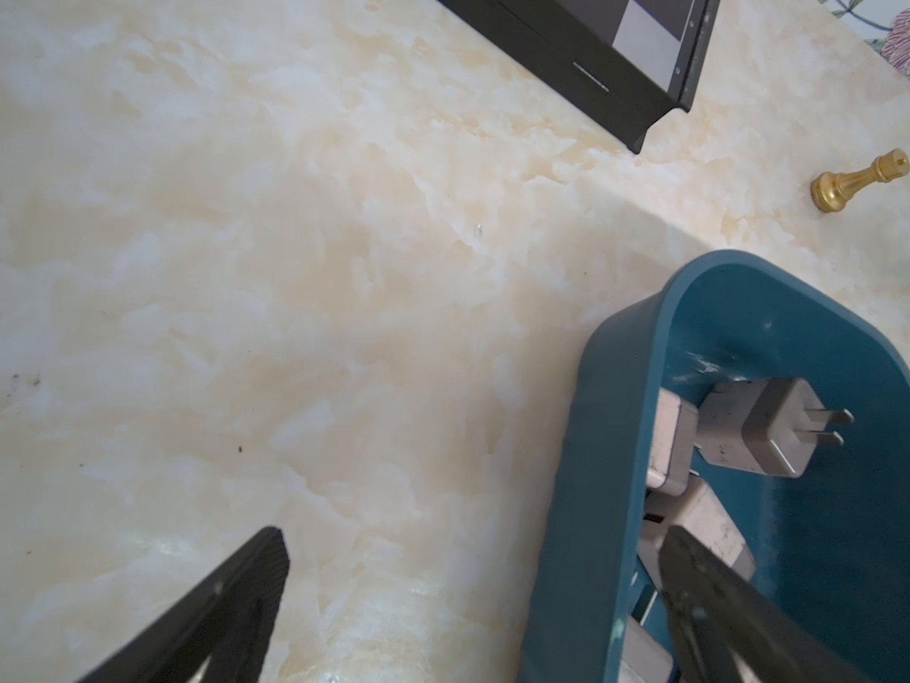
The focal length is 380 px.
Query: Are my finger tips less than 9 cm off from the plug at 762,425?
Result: No.
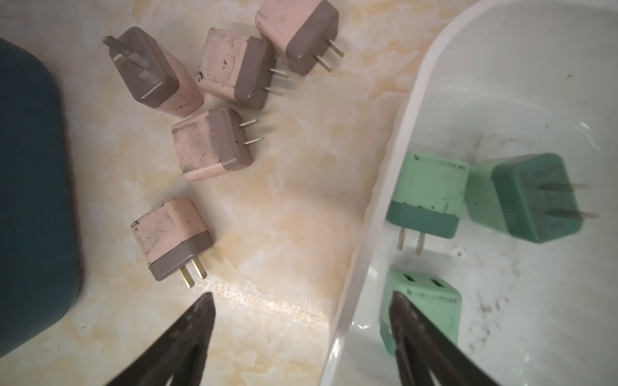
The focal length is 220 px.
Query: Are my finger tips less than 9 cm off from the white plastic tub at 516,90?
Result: No.
